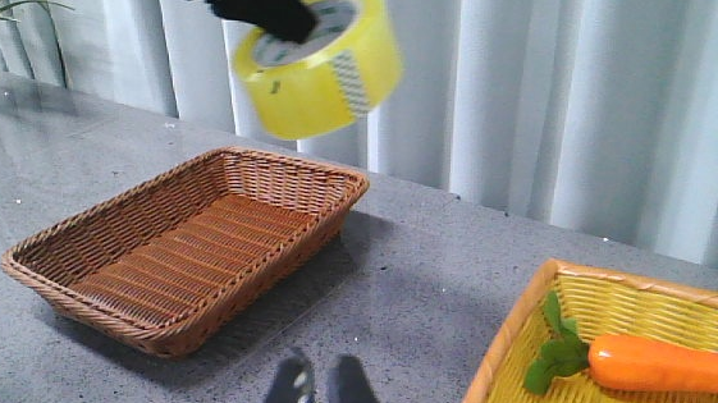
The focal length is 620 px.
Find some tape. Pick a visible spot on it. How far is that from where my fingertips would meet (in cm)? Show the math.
Where the fingertips would meet: pixel (317, 401), depth ≈ 11.7 cm
Tape: pixel (310, 90), depth ≈ 38.8 cm
Ahead = object depth - fingertip depth = 38.8 - 11.7 = 27.1 cm
Right of the fingertips ≈ -0.3 cm
Down from the fingertips ≈ -11.9 cm
Distance = sqrt(ahead^2 + right^2 + down^2) = sqrt(27.1^2 + (-0.3)^2 + (-11.9)^2) = 29.6 cm
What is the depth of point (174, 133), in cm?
107.6
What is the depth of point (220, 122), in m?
1.076
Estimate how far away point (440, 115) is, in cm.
82.3
